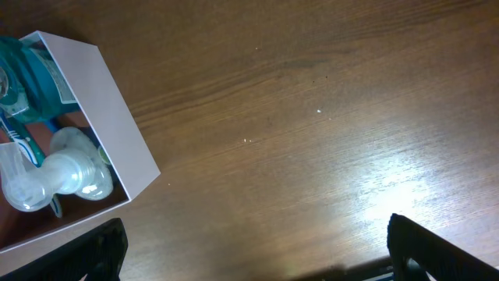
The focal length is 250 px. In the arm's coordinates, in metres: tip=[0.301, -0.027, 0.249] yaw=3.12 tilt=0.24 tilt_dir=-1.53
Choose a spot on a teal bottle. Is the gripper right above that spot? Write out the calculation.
Teal bottle: pixel (37, 98)
Going straight down, the gripper lands at: (251, 129)
Offset right in the picture ~ -0.194 m
Offset up in the picture ~ 0.044 m
Picture right, in the arm's axes = (cos(yaw), sin(yaw)) = (cos(3.12), sin(3.12)) = (-1.000, 0.022)
Picture up, in the arm's axes = (-sin(yaw), cos(yaw)) = (-0.022, -1.000)
Move = offset right * picture right + offset up * picture up = -0.194 * (-1.000, 0.022) + 0.044 * (-0.022, -1.000) = (0.193, -0.048) m
Target = tip + move = (0.301, -0.027) + (0.193, -0.048) = (0.494, -0.075) m
Distance to move = sqrt(0.193**2 + (-0.048)**2) = 0.199 m
Lined up (within 0.02 m)? 0.199 >= 0.02, so no
